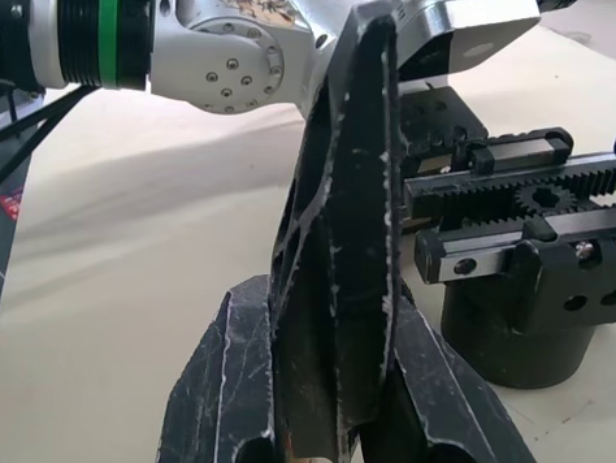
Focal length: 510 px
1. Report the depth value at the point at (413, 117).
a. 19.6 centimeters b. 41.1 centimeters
a.
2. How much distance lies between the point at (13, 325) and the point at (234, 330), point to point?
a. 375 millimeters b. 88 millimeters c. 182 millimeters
c.
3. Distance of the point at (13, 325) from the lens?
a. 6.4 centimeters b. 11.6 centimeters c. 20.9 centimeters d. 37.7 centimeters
c.
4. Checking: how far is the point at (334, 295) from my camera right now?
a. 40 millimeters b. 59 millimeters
b.
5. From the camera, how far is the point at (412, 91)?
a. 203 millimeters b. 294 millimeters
a.
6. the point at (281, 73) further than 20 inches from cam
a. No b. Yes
a.
